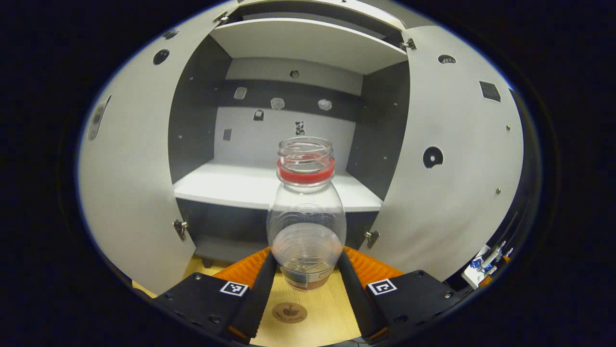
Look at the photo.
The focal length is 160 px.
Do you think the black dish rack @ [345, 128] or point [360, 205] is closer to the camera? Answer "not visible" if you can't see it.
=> not visible
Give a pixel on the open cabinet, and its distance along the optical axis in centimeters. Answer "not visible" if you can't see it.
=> [293, 123], 48.7 cm
